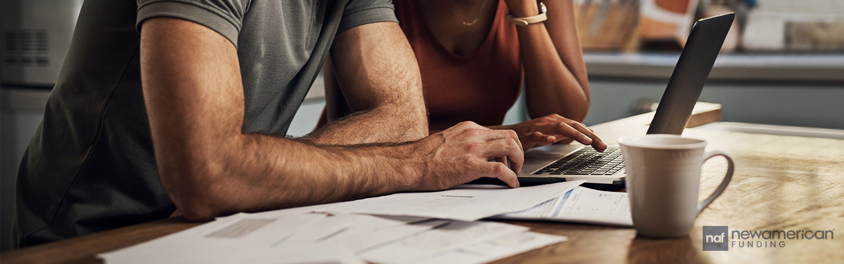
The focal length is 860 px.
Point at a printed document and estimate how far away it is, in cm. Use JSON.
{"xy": [457, 200], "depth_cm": 87.9}
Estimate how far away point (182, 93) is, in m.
0.86
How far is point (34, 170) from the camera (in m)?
1.10
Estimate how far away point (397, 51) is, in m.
1.33
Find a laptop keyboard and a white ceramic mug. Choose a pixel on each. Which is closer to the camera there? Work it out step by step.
Laptop keyboard: at (587, 162), depth ≈ 109.6 cm
White ceramic mug: at (667, 182), depth ≈ 75.2 cm
Depths: 75.2 < 109.6
Closer to the camera: white ceramic mug
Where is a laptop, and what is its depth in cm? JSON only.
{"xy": [662, 121], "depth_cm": 105.4}
